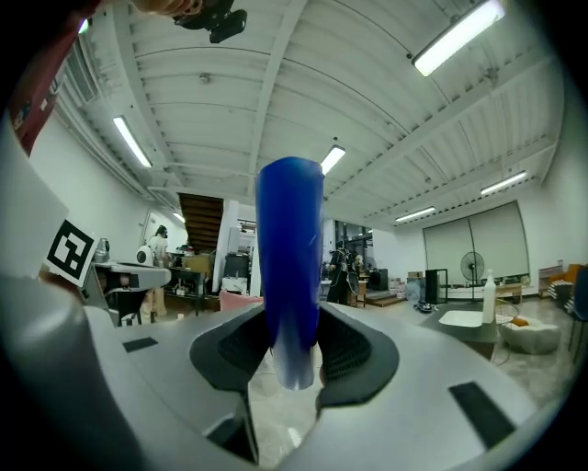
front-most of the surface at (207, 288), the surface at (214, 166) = The surface at (214, 166).
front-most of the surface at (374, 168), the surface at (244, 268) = The surface at (374, 168).
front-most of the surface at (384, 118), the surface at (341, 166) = The surface at (384, 118).
